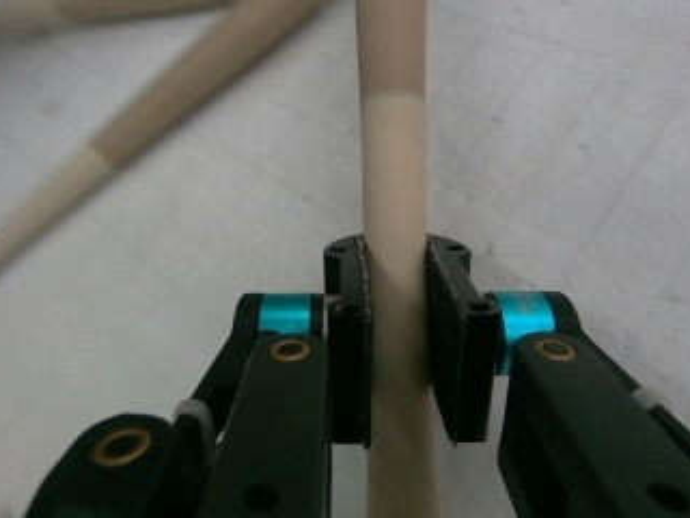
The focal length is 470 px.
### Find the depth of point (x=568, y=342).
A: 47 mm B: 71 mm
B

### Where along the depth axis is point (x=453, y=247), counting from the camera?
A: 182 mm B: 98 mm
B

### From the camera, how far is point (x=128, y=29)?
A: 298 mm B: 430 mm C: 207 mm D: 144 mm
C

